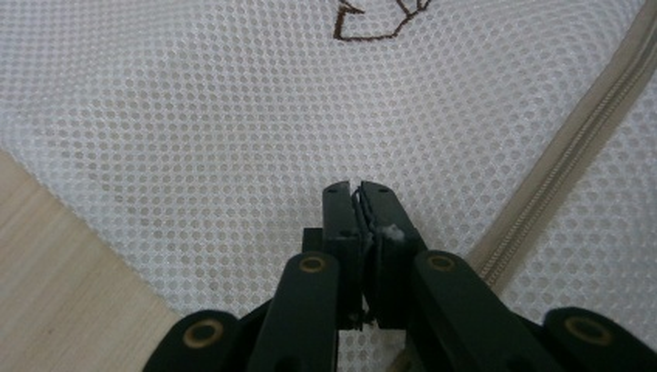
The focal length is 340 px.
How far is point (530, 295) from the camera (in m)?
0.119
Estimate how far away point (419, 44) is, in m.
0.158
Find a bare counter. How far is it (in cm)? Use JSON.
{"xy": [61, 262], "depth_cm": 14.3}
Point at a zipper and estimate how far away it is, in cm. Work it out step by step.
Location: (574, 140)
Opposite edges: (558, 134), (592, 158)
Size in the image = √((592 − 558)² + (158 − 134)²) = 42 px
True size ≈ 1.5 cm
Distance = focal length × true size / size in the image = 340 × 1.5 / 42 = 12.1 cm
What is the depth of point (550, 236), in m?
0.121
